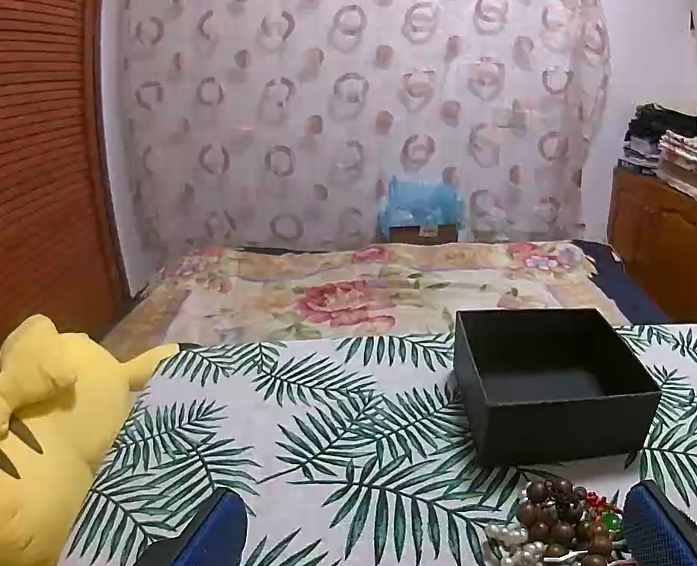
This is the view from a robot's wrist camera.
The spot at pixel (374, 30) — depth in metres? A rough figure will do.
1.9 m
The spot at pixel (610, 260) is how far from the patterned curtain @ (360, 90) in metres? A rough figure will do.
1.3 m
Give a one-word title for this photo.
Bedroom
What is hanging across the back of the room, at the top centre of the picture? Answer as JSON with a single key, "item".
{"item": "curtain"}
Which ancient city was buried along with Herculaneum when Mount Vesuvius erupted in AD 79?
Pompeii
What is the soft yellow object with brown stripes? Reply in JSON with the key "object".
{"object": "plush toy"}
